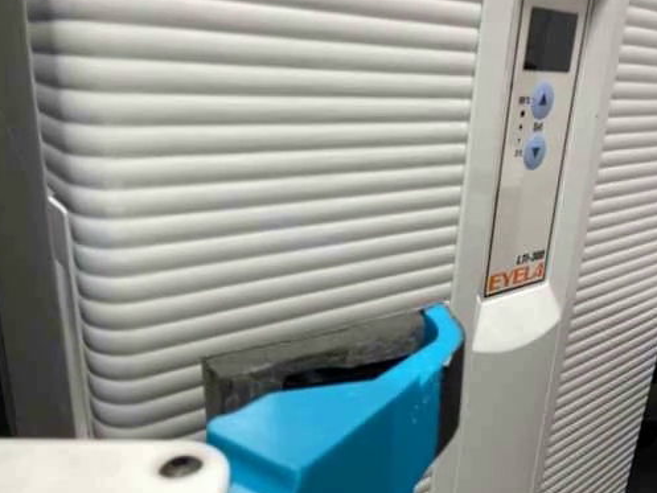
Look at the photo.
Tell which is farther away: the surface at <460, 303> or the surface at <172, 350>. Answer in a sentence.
Between the surface at <460, 303> and the surface at <172, 350>, the one lying at greater depth is the surface at <460, 303>.
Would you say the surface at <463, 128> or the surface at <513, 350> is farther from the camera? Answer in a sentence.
Between the surface at <463, 128> and the surface at <513, 350>, the more distant from the lens is the surface at <513, 350>.
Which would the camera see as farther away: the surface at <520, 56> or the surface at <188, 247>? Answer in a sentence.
Of the surface at <520, 56> and the surface at <188, 247>, the more remote from the camera is the surface at <520, 56>.
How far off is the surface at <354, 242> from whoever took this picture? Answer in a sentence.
From the viewpoint of this photo, the surface at <354, 242> is 19.5 centimetres away.
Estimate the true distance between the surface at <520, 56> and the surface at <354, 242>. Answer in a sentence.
The vector from the surface at <520, 56> to the surface at <354, 242> has a length of 9.5 centimetres.
